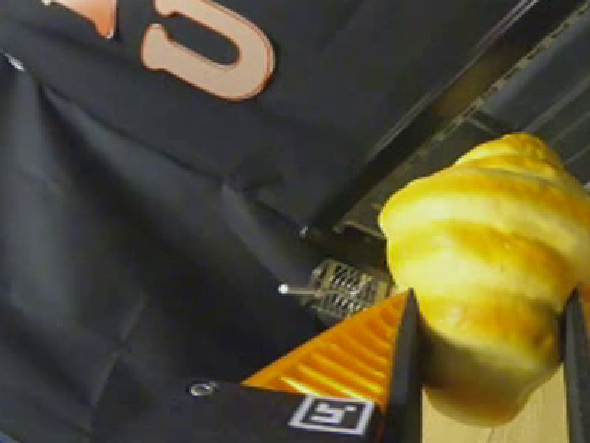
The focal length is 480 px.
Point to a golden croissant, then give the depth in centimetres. x=494, y=239, 12.4 centimeters
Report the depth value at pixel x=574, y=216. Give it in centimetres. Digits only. 12.3
